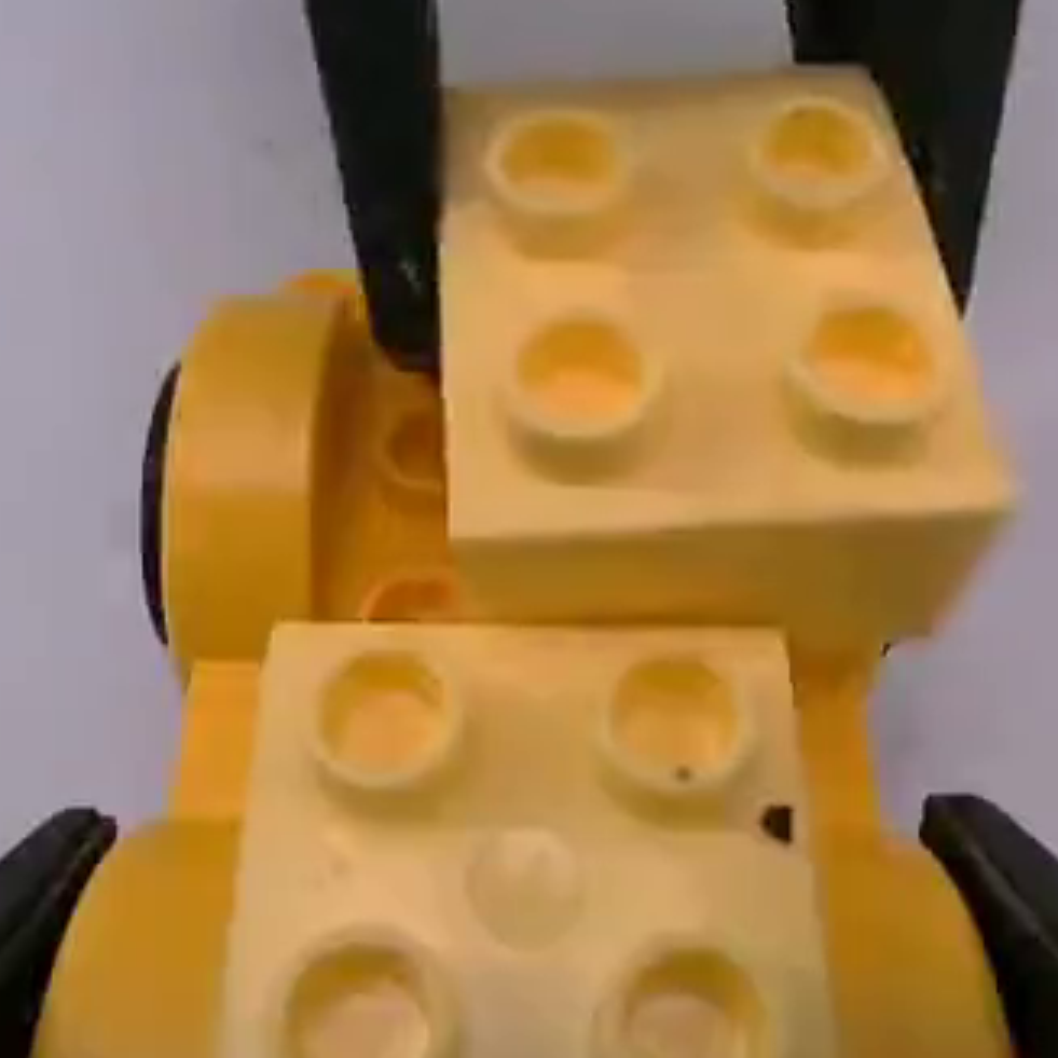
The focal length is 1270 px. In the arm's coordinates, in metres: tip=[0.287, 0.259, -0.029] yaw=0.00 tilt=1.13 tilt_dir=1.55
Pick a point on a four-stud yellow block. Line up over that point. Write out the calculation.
Four-stud yellow block: pixel (706, 318)
Where the gripper would land: (530, 877)
Error right in the picture ≈ 0.011 m
Error up in the picture ≈ 0.023 m
Picture right, in the arm's axes = (cos(yaw), sin(yaw)) = (cos(0.00), sin(0.00)) = (1.000, 0.000)
Picture up, in the arm's axes = (-sin(yaw), cos(yaw)) = (0.000, 1.000)
Move = error right · picture right + error up · picture up = 0.011 · (1.000, 0.000) + 0.023 · (0.000, 1.000) = (0.011, 0.023) m
Target = tip + move = (0.287, 0.259) + (0.011, 0.023) = (0.298, 0.282) m
Length of the move = √(0.011² + 0.023²) = 0.025 m
Lined up to begin with (within 0.02 m)? 0.025 ≥ 0.02, so no
